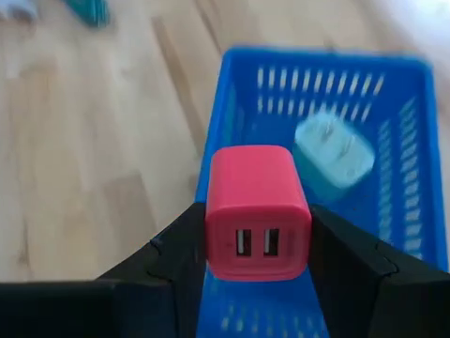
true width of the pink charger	0.029 meters
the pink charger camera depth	0.087 meters
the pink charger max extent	0.046 meters
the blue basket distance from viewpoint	0.193 meters
